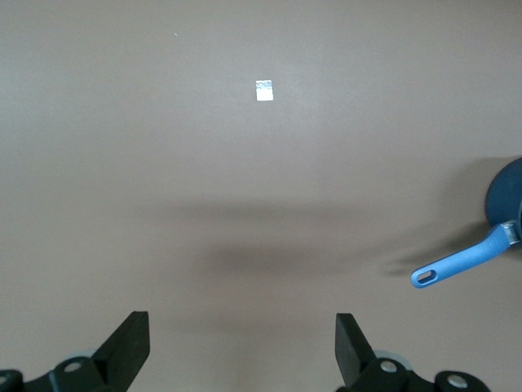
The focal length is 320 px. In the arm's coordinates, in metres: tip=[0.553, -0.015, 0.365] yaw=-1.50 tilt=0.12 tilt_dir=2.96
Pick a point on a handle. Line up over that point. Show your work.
Handle: at (461, 266)
Where the gripper would land: (264, 190)
Offset right in the image ≈ 0.281 m
Offset up in the image ≈ -0.096 m
Image right, in the arm's axes = (cos(yaw), sin(yaw)) = (cos(-1.50), sin(-1.50)) = (0.071, -0.997)
Image up, in the arm's axes = (-sin(yaw), cos(yaw)) = (0.997, 0.071)
Move = offset right × image right + offset up × image up = 0.281 × (0.071, -0.997) + (-0.096) × (0.997, 0.071) = (-0.076, -0.287) m
Goal = tip + move = (0.553, -0.015) + (-0.076, -0.287) = (0.477, -0.302) m
Length of the move = √((-0.076)² + (-0.287)²) = 0.297 m
Lined up already (within 0.02 m)? 0.297 ≥ 0.02, so no
